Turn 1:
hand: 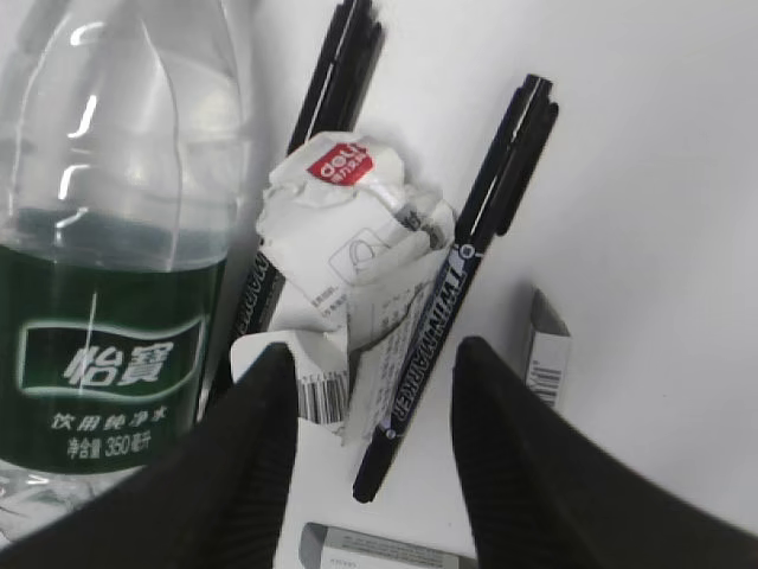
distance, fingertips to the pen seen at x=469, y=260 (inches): 2.1
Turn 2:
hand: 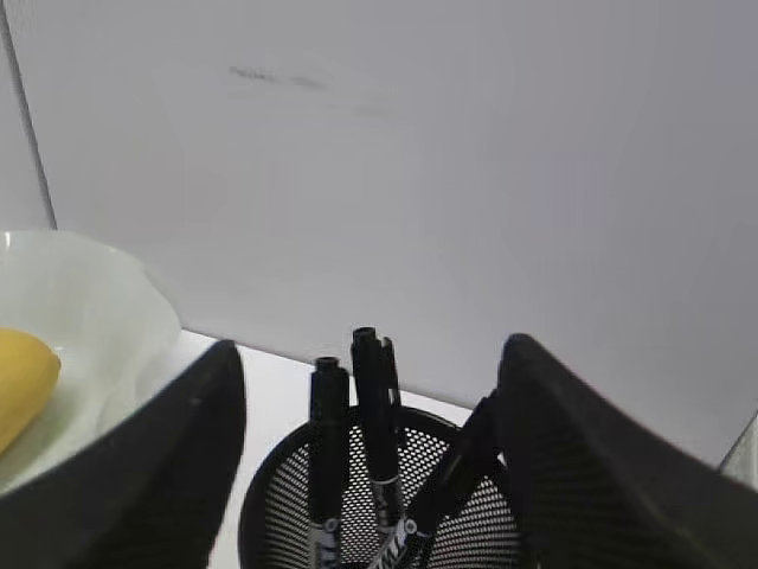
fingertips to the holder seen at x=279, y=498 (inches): 3.3
